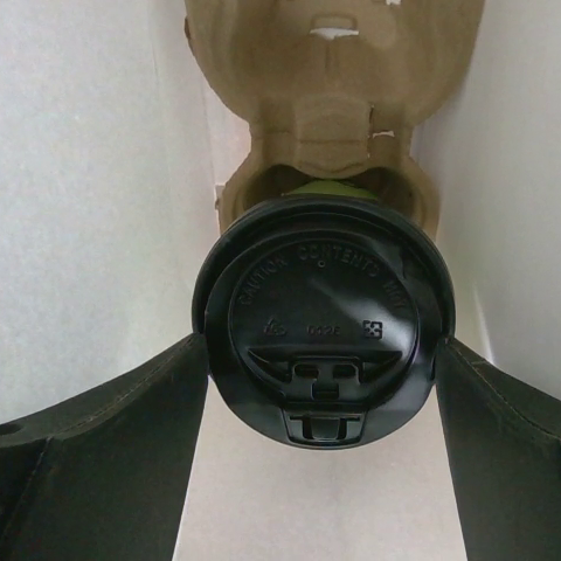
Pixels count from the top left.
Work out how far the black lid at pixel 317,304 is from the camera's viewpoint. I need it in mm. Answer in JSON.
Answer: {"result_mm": 146}
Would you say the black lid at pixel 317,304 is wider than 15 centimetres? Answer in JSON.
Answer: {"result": false}
